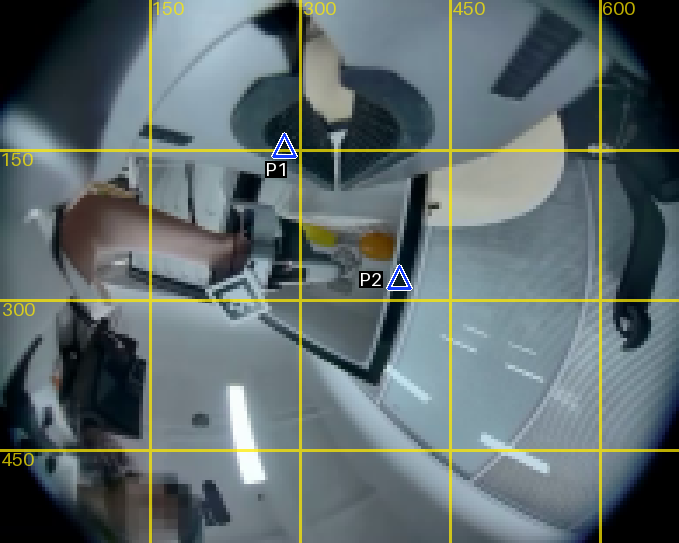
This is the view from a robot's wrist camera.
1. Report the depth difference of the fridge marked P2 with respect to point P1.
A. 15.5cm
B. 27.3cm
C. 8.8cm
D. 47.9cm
A
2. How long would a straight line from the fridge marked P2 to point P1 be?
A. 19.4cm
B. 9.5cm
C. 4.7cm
A
